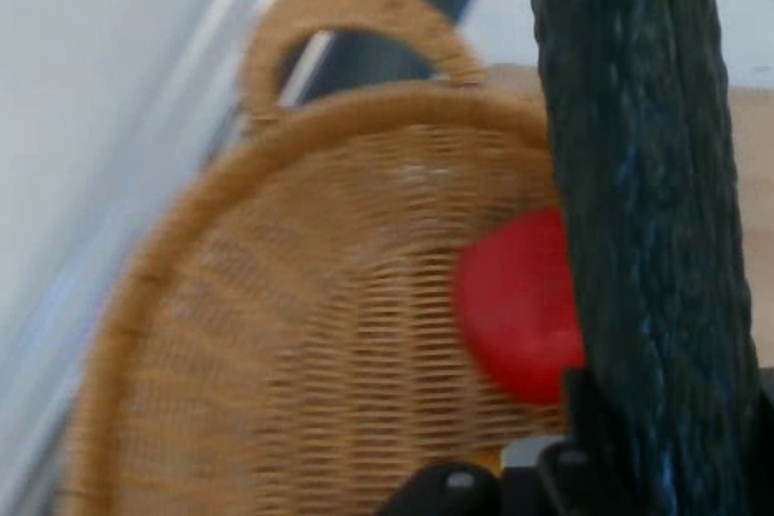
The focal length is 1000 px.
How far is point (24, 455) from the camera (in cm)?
50.6
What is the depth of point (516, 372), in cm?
38.3
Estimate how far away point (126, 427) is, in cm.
45.2
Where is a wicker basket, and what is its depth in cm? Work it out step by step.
Location: (279, 372)
Endpoints: (133, 265), (469, 449)
Span in pixels = √((469 − 133)² + (449 − 265)²) = 383 px
Real span ≈ 17.9 cm
Depth = focal length × real span / span in pixels = 1000 × 17.9 / 383 = 46.7 cm
